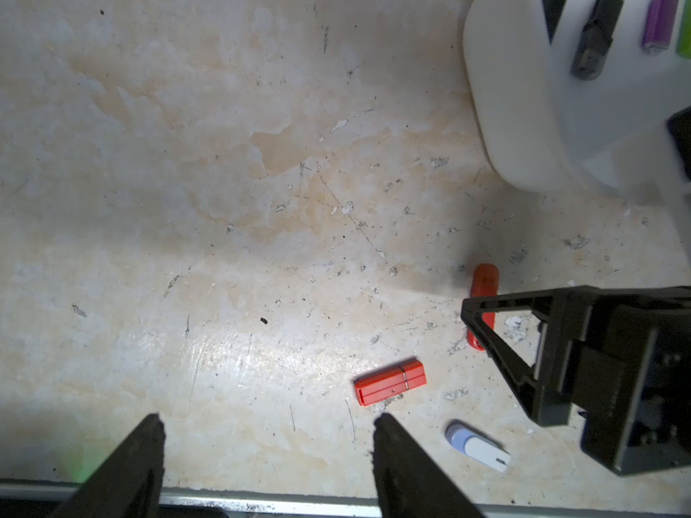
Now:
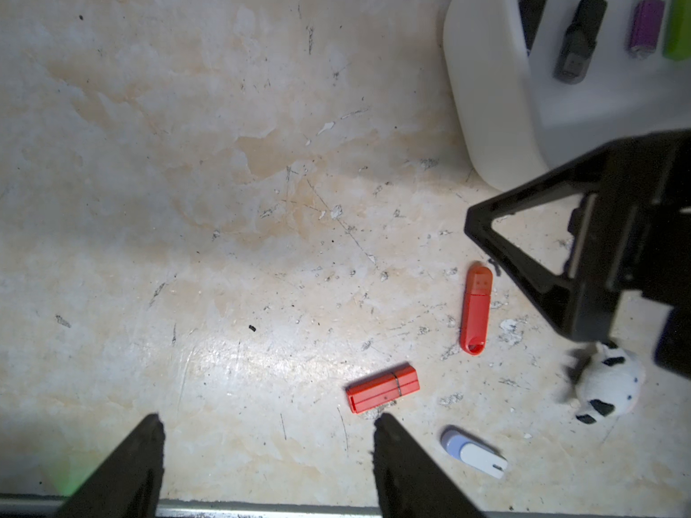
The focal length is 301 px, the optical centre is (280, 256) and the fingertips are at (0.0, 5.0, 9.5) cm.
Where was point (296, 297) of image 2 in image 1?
[307, 291]
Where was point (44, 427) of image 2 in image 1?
[58, 414]
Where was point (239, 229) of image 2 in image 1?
[253, 223]
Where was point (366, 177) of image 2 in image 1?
[378, 175]
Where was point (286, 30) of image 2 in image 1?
[301, 29]
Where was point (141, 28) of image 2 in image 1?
[160, 24]
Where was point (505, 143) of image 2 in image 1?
[525, 143]
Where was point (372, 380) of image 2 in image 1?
[380, 374]
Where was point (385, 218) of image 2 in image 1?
[395, 215]
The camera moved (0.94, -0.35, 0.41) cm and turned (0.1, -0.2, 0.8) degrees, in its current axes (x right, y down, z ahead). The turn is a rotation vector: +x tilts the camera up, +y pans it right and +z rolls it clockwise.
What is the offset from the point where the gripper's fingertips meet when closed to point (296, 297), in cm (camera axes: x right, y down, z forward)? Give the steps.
In image 1: (307, 291)
Lens distortion: small
Without the rotation = (307, 291) rotated by (-0.1, 0.2, -0.8) degrees = (309, 291)
Parallax in x = 309 − 296 = 13 px
Pixels from centre = 309 − 280 = 29 px
Depth = (focal length × move right − pixels from centre × move ahead) ÷ parallax = (301 × 0.94 − 29 × 0.41) ÷ 13 = (282.94 − 11.89) ÷ 13 = 271.05 ÷ 13 = 20.9 cm
Right of the camera = (x − centre x) × depth ÷ focal length = (296 − 280) × 20.9 ÷ 301 = 1.1 cm
Down from the camera = (y − centre y) × depth ÷ focal length = (297 − 256) × 20.9 ÷ 301 = 2.8 cm
From the fingertips = (right, down, depth) − fingertips = (1.1, 2.8, 20.9) − (0.0, 5.0, 9.5) = (1.1, -2.2, 11.4) cm
If I closed now, would that point be between the fingertips? no
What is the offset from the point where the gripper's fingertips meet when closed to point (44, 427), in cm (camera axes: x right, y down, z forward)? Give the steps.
In image 1: (58, 414)
Lens distortion: small
Without the rotation = (58, 414) rotated by (-0.1, 0.2, -0.8) degrees = (62, 417)
Parallax in x = 62 − 44 = 18 px
Pixels from centre = 62 − 280 = -218 px
Depth = (focal length × move right − pixels from centre × move ahead) ÷ parallax = (301 × 0.94 − (-218) × 0.41) ÷ 18 = (282.94 − (-89.38)) ÷ 18 = 372.32 ÷ 18 = 20.7 cm
Right of the camera ≈ -16.3 cm
Down from the camera ≈ 11.0 cm
From the fingertips = (right, down, depth) − fingertips = (-16.3, 11.0, 20.7) − (0.0, 5.0, 9.5) = (-16.3, 6.0, 11.2) cm
If I closed now, would that point be between the fingertips? no
